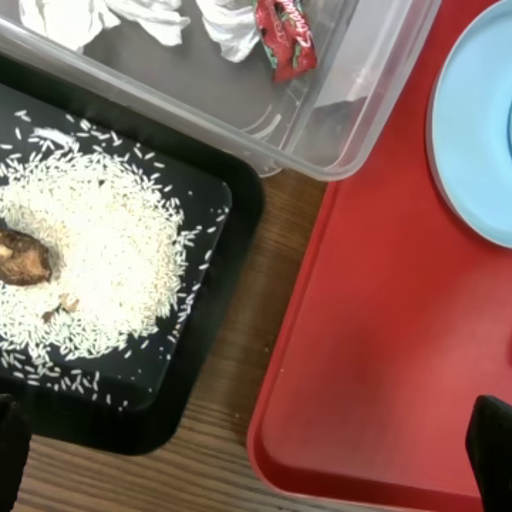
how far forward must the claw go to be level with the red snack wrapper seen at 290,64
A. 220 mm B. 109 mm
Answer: A
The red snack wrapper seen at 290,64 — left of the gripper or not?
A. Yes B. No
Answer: B
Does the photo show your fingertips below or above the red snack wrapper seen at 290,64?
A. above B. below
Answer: B
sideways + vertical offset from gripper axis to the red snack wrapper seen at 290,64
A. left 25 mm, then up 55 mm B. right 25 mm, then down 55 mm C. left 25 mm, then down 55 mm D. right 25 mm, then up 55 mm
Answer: D
